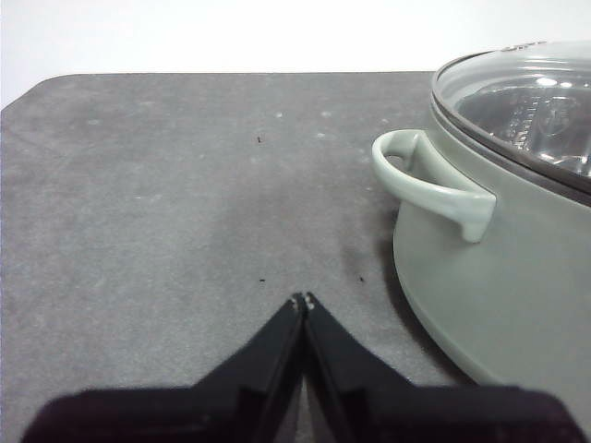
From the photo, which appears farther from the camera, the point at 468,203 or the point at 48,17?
the point at 48,17

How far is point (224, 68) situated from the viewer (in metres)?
0.693

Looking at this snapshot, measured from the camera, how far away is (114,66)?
0.673m

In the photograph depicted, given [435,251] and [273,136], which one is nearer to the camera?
[435,251]

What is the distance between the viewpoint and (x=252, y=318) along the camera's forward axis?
27.0 centimetres

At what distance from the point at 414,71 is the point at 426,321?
1.917ft

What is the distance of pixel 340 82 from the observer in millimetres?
664

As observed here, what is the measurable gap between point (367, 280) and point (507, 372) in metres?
0.120

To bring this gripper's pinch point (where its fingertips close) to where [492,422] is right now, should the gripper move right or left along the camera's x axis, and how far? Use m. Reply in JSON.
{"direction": "right", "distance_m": 0.024}

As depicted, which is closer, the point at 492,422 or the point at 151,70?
the point at 492,422

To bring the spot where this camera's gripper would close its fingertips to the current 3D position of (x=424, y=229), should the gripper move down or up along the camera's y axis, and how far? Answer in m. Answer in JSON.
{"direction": "up", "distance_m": 0.023}

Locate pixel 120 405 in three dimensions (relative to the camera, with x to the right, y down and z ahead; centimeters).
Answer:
(-2.4, 2.4, 5.5)

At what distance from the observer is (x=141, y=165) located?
428 mm

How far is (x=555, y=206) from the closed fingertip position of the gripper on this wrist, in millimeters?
102

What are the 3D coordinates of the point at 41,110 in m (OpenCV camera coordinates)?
(-0.336, -0.144, 0.542)

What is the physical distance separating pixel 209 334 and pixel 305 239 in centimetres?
11.3

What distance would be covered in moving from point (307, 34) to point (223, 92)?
7.09 inches

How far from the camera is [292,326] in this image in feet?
0.348

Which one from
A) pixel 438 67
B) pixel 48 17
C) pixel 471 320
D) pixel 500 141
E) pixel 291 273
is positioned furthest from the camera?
pixel 438 67

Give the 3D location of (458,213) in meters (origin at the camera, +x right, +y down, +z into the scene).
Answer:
(0.067, -0.004, 0.179)

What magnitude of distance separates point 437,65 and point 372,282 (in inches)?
22.32

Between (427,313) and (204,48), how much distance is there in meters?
0.591

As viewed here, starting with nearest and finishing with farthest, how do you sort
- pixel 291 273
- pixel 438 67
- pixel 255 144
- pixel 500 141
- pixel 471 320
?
pixel 500 141 → pixel 471 320 → pixel 291 273 → pixel 255 144 → pixel 438 67

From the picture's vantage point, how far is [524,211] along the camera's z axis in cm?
16.6

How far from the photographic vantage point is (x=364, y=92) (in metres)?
0.629

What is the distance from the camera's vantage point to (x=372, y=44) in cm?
70.0

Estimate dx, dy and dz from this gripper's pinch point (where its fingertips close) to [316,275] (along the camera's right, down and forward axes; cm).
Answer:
(1.0, 1.2, 17.2)
